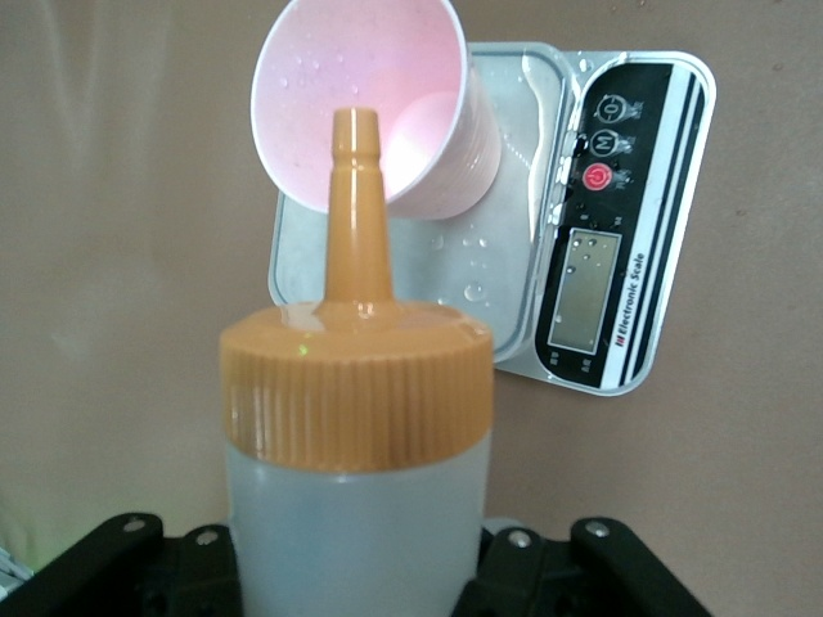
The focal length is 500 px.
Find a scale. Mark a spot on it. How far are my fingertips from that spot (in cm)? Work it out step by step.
Where the fingertips would meet: at (381, 491), depth: about 16.4 cm
Scale: at (563, 253), depth: about 22.6 cm
Ahead = object depth - fingertip depth = 22.6 - 16.4 = 6.2 cm
Right of the fingertips: about 7.9 cm
Down from the fingertips: about -8.6 cm
Distance = sqrt(ahead^2 + right^2 + down^2) = sqrt(6.2^2 + 7.9^2 + (-8.6)^2) = 13.2 cm
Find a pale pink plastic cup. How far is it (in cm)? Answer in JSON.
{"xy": [390, 57], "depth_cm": 19.1}
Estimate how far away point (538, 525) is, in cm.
26.1
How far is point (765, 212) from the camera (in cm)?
21.1
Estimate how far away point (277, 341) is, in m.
0.078
